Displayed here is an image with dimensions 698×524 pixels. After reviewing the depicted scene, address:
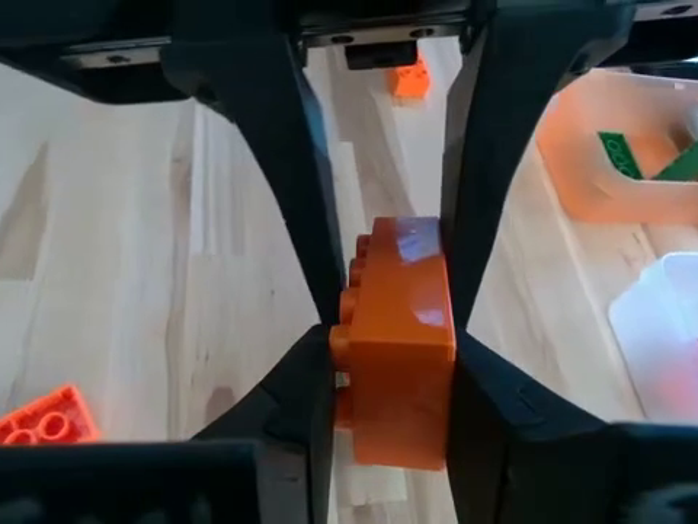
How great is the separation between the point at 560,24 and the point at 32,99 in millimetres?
393

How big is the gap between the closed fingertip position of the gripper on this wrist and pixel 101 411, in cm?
22.2

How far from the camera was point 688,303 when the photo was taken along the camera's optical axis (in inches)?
15.96

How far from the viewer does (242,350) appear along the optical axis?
299mm

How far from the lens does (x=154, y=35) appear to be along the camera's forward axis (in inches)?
3.99

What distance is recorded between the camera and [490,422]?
6.7 cm

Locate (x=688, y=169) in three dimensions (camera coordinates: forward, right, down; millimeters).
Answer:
(438, 312, -85)

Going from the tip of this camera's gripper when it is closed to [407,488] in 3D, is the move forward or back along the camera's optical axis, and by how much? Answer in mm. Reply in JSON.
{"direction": "forward", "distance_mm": 172}

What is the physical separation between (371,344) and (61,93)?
392 millimetres

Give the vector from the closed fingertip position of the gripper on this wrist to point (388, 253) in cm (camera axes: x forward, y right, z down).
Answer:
(0.4, 0.2, -2.1)

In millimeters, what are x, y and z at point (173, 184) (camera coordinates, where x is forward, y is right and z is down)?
(348, -131, -58)

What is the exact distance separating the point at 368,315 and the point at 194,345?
230 millimetres

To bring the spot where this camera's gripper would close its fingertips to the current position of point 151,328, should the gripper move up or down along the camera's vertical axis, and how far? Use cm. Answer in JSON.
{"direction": "down", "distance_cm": 2.3}

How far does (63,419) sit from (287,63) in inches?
8.85

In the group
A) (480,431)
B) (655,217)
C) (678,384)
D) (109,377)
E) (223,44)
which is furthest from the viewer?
(655,217)

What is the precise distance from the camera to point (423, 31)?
0.118 meters

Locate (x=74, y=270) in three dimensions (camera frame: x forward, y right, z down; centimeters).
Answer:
(29.8, -17.7, 0.5)

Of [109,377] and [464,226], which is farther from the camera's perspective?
[109,377]

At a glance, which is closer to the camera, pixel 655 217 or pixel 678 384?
pixel 678 384

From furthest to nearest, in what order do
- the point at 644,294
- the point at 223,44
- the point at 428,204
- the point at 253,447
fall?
the point at 428,204 → the point at 644,294 → the point at 223,44 → the point at 253,447

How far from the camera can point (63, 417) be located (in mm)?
234

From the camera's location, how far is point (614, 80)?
0.442 metres

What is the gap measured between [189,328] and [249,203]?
10.7 cm

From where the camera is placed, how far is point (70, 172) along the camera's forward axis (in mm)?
332

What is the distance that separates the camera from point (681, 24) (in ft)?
0.409

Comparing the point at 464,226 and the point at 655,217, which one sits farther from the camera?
the point at 655,217

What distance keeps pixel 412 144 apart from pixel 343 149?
6.6 centimetres
